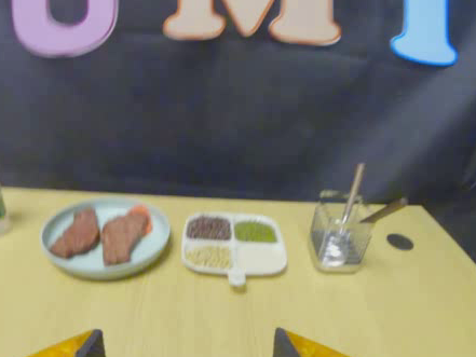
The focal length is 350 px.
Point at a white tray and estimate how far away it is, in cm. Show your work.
Location: (259, 258)
Endpoints: (181, 246), (284, 246)
Size in pixels = 284 − 181 = 103 px
True size ≈ 16.1 cm
Depth = focal length × true size / size in pixels = 350 × 16.1 / 103 = 54.7 cm
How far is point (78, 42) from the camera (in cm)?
62.4
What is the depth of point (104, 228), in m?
0.562
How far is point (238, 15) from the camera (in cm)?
59.2
